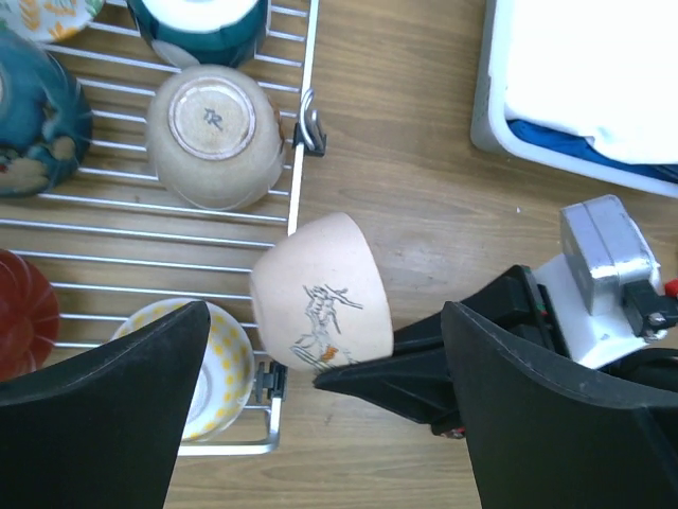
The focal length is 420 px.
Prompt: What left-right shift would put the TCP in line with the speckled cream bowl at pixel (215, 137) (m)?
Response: Left 0.084 meters

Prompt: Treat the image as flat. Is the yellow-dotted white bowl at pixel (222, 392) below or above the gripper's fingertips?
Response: Below

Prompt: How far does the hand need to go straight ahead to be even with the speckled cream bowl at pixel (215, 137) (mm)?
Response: 176 millimeters

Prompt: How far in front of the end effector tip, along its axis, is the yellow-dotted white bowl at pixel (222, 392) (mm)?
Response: 41 millimeters

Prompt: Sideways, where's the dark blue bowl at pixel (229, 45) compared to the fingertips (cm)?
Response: Left 8.1 centimeters

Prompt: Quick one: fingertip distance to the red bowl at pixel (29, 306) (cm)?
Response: 27.0 centimeters

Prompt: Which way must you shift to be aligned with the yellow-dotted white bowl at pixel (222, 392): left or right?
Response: Left

